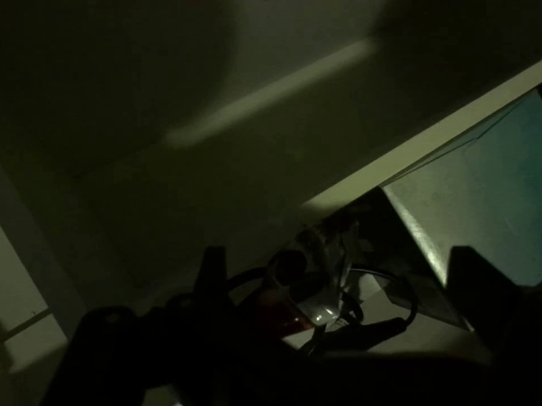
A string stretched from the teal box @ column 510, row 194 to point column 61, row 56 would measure 31.6cm.
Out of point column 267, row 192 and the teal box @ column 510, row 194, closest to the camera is the teal box @ column 510, row 194.
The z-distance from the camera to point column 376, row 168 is 23.2cm.
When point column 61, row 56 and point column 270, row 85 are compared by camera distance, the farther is point column 270, row 85.
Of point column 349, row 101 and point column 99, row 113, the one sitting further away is point column 349, row 101.
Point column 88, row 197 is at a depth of 55.6cm.
